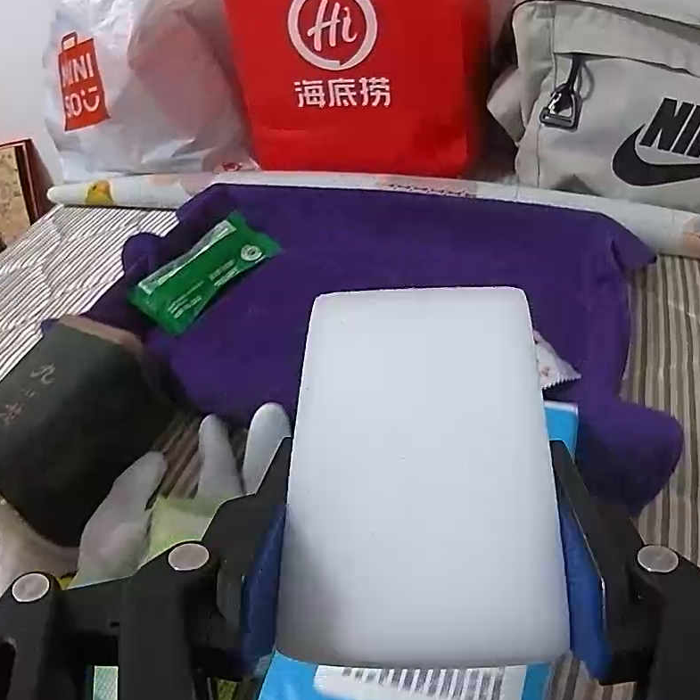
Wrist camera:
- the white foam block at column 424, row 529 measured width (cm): 5.0
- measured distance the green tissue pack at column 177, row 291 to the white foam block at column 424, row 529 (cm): 33.5
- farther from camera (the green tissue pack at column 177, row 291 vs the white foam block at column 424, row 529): green tissue pack
